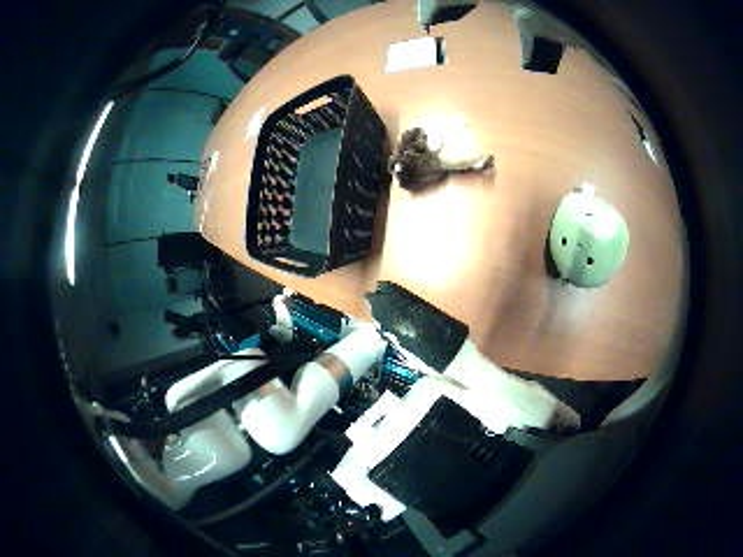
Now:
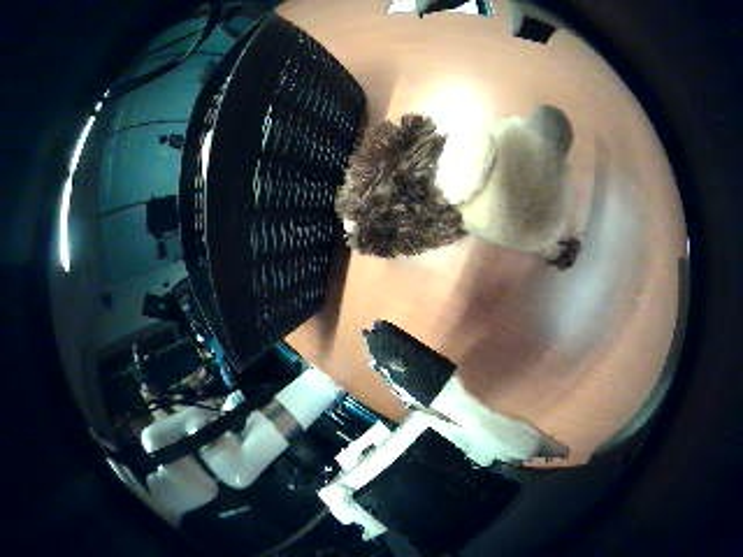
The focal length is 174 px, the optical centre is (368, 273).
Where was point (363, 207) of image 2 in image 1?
[404, 159]
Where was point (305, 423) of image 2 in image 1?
[356, 374]
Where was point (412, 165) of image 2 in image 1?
[419, 141]
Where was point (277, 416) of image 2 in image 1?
[331, 364]
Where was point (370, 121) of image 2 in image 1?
[390, 138]
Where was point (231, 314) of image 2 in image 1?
[336, 211]
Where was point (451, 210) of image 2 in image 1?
[435, 154]
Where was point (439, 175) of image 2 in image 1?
[428, 142]
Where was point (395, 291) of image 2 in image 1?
[419, 219]
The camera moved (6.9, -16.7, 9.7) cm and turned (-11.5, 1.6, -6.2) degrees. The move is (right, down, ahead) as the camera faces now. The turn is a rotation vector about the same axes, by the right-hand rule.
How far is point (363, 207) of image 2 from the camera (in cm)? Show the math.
In image 1: (404, 159)
Lens distortion: too large to triangulate
Estimated depth ~ 8.8 cm
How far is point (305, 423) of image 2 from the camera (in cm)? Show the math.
In image 1: (356, 374)
Lens distortion: too large to triangulate
Estimated depth ~ 26.1 cm
